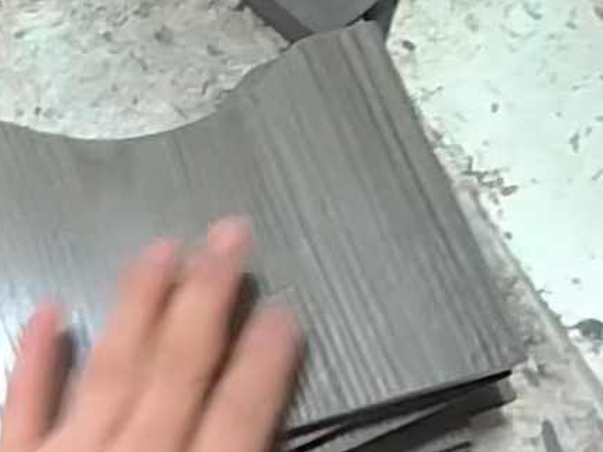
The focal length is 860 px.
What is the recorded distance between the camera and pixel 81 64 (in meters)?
0.479

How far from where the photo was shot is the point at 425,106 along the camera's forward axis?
1.723 ft

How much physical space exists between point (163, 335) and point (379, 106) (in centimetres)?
14.2

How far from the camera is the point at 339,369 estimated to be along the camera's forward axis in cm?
30.8

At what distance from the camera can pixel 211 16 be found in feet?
1.651

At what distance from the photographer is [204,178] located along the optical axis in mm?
326

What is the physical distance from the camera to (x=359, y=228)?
1.082 ft

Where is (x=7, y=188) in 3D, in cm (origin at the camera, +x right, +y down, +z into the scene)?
(-11.1, -1.4, 31.1)

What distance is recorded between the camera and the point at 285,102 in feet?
1.130

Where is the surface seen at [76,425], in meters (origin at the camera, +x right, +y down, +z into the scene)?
(-0.065, 0.059, 0.243)

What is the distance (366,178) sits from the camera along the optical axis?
1.108ft

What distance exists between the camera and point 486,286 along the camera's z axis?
0.328 m

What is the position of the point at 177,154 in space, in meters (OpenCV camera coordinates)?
(-0.048, -0.027, 0.327)
